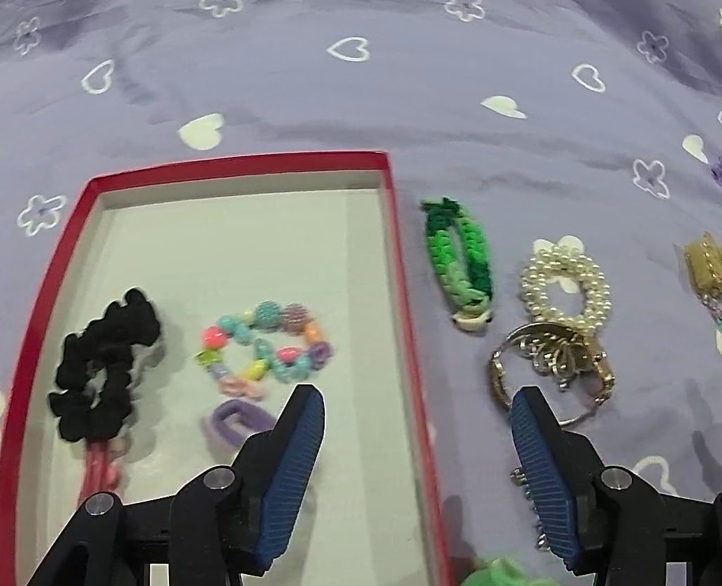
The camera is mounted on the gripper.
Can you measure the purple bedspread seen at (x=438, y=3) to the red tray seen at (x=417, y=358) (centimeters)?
roughly 37.2 cm

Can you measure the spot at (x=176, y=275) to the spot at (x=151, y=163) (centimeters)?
roughly 11.2 cm

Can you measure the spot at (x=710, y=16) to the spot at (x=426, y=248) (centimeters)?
roughly 51.2 cm

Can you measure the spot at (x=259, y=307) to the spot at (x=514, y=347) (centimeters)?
roughly 13.7 cm

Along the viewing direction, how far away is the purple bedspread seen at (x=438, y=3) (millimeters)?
It's 362 mm away.

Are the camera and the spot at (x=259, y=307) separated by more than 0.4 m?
No.

